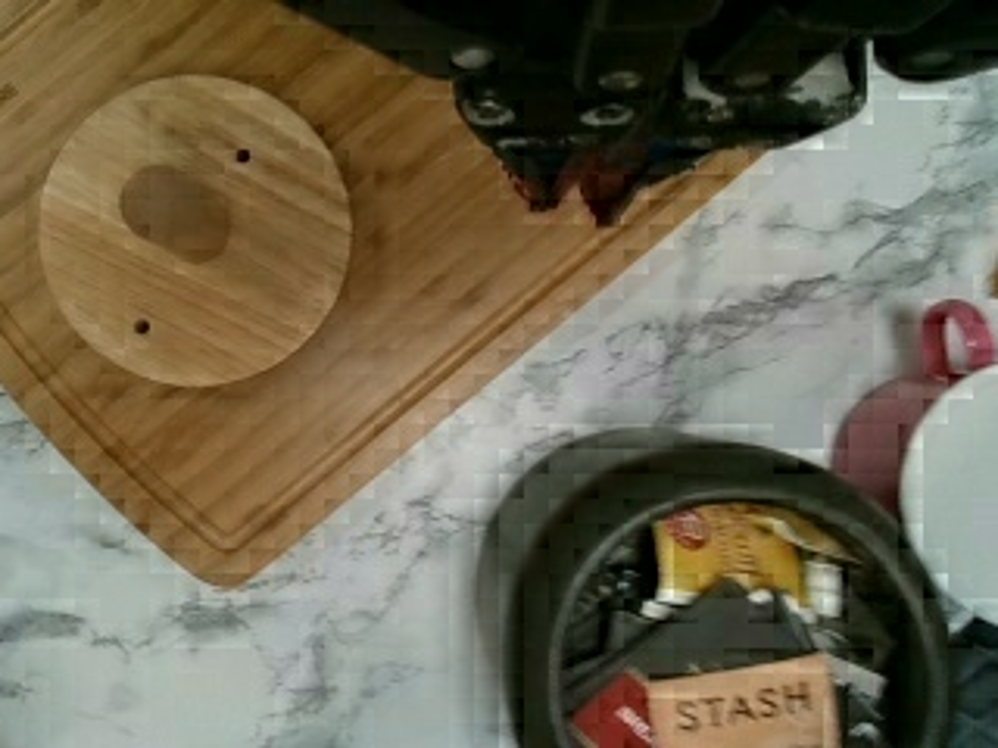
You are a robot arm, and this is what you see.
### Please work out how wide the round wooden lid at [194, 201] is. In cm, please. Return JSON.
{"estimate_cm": 14}

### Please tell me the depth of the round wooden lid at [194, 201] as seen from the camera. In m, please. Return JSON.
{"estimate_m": 0.44}

